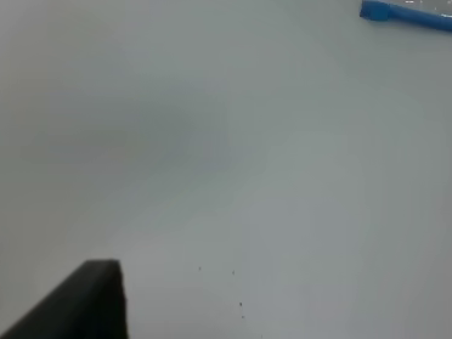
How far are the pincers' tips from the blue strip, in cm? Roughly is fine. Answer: 35
